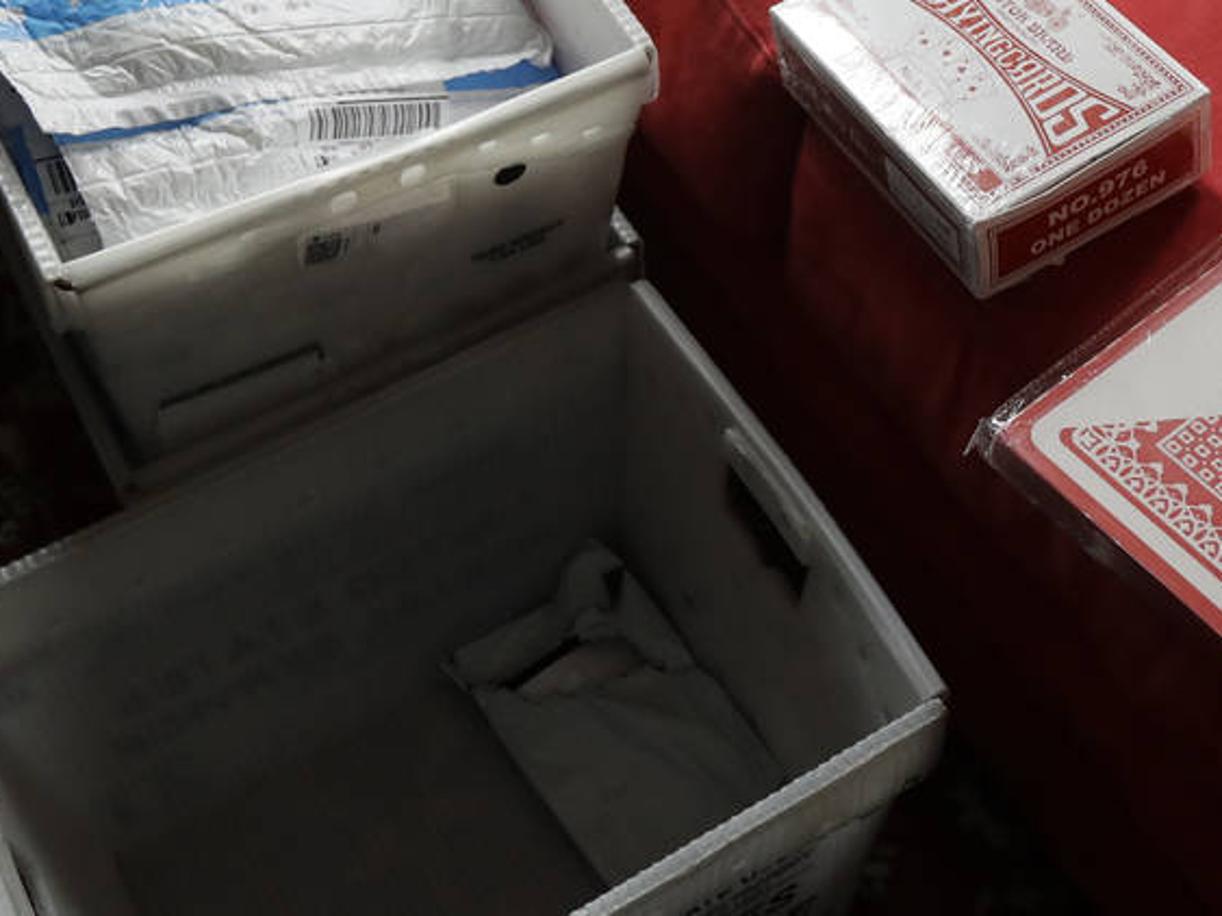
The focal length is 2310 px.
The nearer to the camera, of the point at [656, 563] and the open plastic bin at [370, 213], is the open plastic bin at [370, 213].
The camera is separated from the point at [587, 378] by 110.9 cm.
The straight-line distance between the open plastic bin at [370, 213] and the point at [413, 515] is 19.8 cm.
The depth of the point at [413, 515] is 110.1 cm.
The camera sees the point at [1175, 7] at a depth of 107.5 cm.
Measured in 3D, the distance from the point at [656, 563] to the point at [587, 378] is 13.5 cm.
